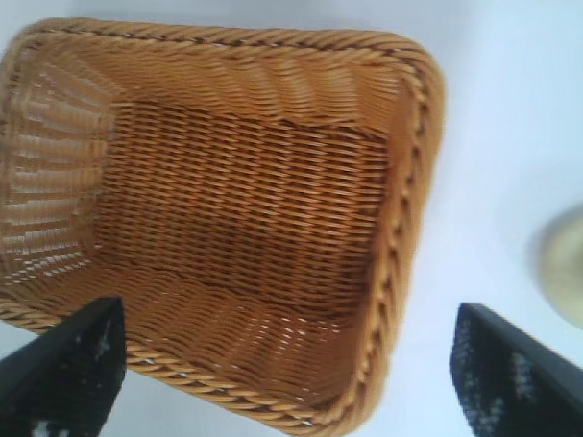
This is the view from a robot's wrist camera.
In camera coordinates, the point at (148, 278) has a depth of 344 mm.
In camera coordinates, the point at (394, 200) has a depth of 219 mm.
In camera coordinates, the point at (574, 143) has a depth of 270 mm.
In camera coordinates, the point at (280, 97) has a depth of 292 mm.
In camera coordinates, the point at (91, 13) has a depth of 380 mm.
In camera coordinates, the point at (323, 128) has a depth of 311 mm.
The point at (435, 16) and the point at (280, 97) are 105 mm apart.
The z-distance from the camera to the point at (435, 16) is 294 mm.
